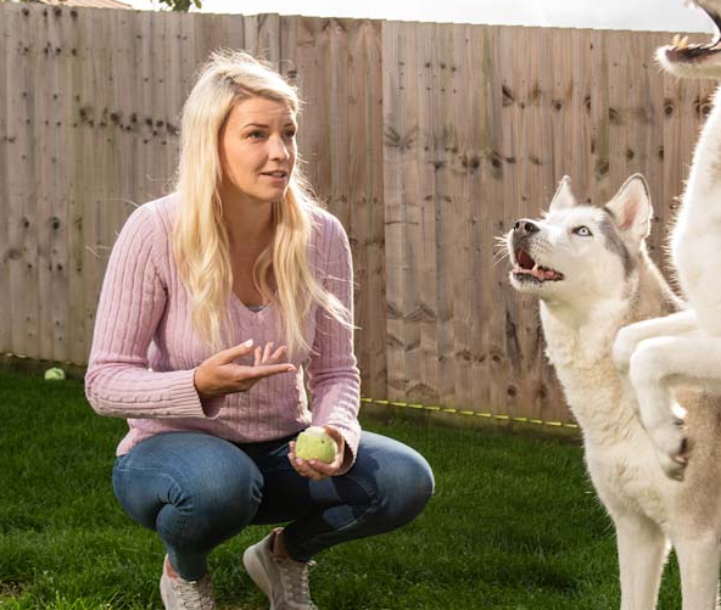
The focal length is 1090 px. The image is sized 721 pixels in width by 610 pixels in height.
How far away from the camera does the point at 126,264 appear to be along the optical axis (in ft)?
10.1

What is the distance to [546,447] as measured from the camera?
220 inches

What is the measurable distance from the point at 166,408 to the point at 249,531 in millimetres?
1325

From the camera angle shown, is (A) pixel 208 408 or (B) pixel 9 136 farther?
(B) pixel 9 136

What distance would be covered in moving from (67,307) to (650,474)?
4.92 meters

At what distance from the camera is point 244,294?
324 cm

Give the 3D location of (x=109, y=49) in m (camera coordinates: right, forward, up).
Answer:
(-1.54, 6.63, 1.56)

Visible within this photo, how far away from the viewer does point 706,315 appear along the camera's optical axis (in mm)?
2163

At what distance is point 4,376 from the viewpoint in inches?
262

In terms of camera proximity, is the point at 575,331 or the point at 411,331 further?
the point at 411,331

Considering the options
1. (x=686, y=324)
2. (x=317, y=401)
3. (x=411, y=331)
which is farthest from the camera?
(x=411, y=331)

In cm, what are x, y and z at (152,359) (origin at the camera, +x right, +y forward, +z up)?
(-61, 321, -16)

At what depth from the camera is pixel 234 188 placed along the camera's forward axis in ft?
10.5

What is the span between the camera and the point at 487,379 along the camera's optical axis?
591 centimetres

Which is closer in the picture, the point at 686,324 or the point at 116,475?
the point at 686,324

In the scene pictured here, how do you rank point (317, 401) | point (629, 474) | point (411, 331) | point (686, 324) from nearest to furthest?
point (686, 324), point (629, 474), point (317, 401), point (411, 331)

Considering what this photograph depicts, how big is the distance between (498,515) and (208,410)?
5.93 feet

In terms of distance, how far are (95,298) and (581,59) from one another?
3.28m

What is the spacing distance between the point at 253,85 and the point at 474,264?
3.01 metres

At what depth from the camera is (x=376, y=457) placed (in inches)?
127

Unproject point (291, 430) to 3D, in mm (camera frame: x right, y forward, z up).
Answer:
(-212, 3342, -386)

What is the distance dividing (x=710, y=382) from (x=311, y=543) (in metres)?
1.60

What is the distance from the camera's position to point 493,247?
583 centimetres
